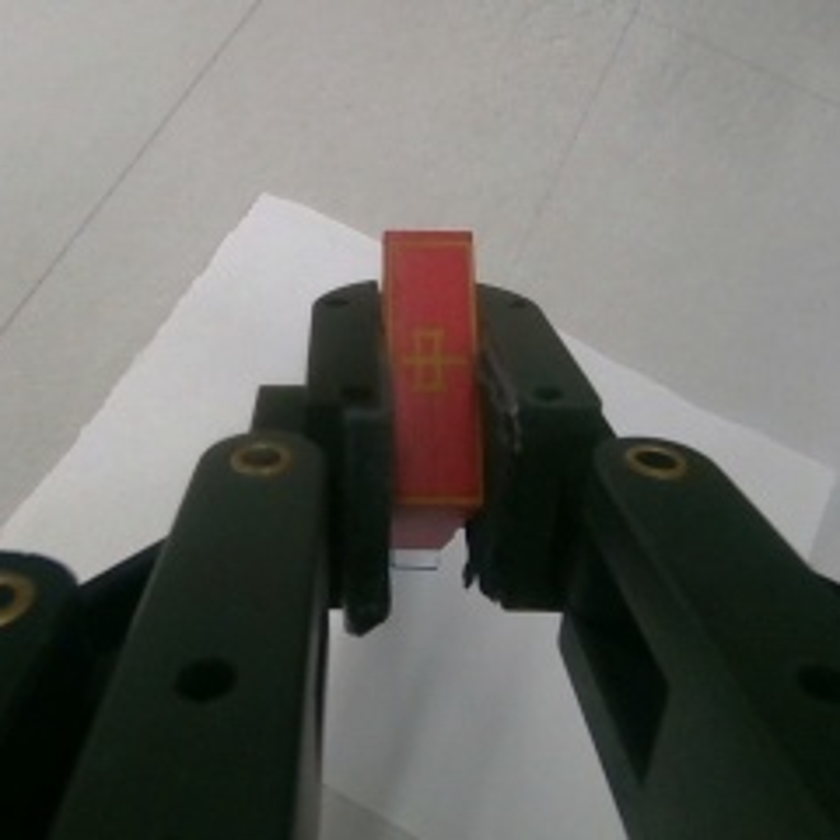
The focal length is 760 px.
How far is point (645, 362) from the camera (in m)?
0.175
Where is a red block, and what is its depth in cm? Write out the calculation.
Position in the image: (428, 253)
Edge pixels: (428, 231), (439, 546)
Span in pixels = √((439 - 428)² + (546 - 231)²) = 315 px
Actual span ≈ 4.4 cm
Distance = focal length × actual span / span in pixels = 760 × 4.4 / 315 = 10.6 cm
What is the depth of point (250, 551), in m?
0.066
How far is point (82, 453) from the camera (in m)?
0.153
